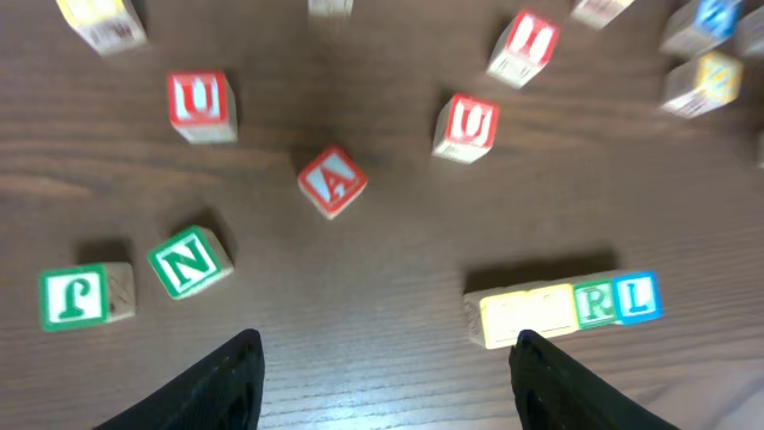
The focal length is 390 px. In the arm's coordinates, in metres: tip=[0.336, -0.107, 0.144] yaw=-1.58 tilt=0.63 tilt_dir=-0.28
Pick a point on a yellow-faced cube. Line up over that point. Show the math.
Yellow-faced cube: at (550, 300)
Spot straight below the gripper: (337, 303)
Gap right in the picture: about 0.128 m
Gap up in the picture: about 0.003 m
Picture right, in the arm's axes = (cos(yaw), sin(yaw)) = (cos(-1.58), sin(-1.58)) = (-0.009, -1.000)
Picture up, in the arm's axes = (-sin(yaw), cos(yaw)) = (1.000, -0.009)
Move = gap right * picture right + gap up * picture up = 0.128 * (-0.009, -1.000) + 0.003 * (1.000, -0.009) = (0.002, -0.128) m
Goal = tip + move = (0.336, -0.107) + (0.002, -0.128) = (0.338, -0.235) m
Distance to move = sqrt(0.002^2 + (-0.128)^2) = 0.128 m
Lined up before the move (within 0.02 m)? 0.128 >= 0.02, so no
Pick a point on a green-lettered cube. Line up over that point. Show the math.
Green-lettered cube: at (189, 262)
Spot straight below the gripper: (337, 303)
Gap right in the picture: about -0.081 m
Gap up in the picture: about 0.024 m
Picture right, in the arm's axes = (cos(yaw), sin(yaw)) = (cos(-1.58), sin(-1.58)) = (-0.009, -1.000)
Picture up, in the arm's axes = (-sin(yaw), cos(yaw)) = (1.000, -0.009)
Move = gap right * picture right + gap up * picture up = -0.081 * (-0.009, -1.000) + 0.024 * (1.000, -0.009) = (0.025, 0.081) m
Goal = tip + move = (0.336, -0.107) + (0.025, 0.081) = (0.361, -0.026) m
Distance to move = sqrt(0.025^2 + 0.081^2) = 0.085 m
Lined up before the move (within 0.02 m)? 0.085 >= 0.02, so no
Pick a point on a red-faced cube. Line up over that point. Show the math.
Red-faced cube: at (199, 94)
Spot straight below the gripper: (337, 303)
Gap right in the picture: about -0.081 m
Gap up in the picture: about 0.116 m
Picture right, in the arm's axes = (cos(yaw), sin(yaw)) = (cos(-1.58), sin(-1.58)) = (-0.009, -1.000)
Picture up, in the arm's axes = (-sin(yaw), cos(yaw)) = (1.000, -0.009)
Move = gap right * picture right + gap up * picture up = -0.081 * (-0.009, -1.000) + 0.116 * (1.000, -0.009) = (0.117, 0.080) m
Goal = tip + move = (0.336, -0.107) + (0.117, 0.080) = (0.453, -0.027) m
Distance to move = sqrt(0.117^2 + 0.080^2) = 0.142 m
Lined up before the move (within 0.02 m)? 0.142 >= 0.02, so no
